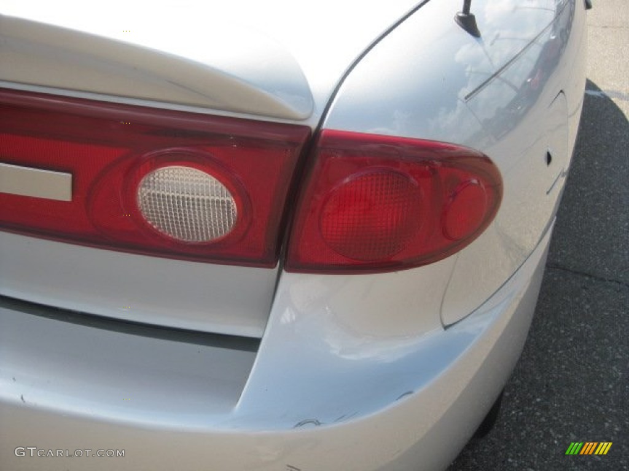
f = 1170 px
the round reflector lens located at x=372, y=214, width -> 0.13 m.
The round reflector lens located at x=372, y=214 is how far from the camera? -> 1.42 m.
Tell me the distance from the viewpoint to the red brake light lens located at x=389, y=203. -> 1.42 m.
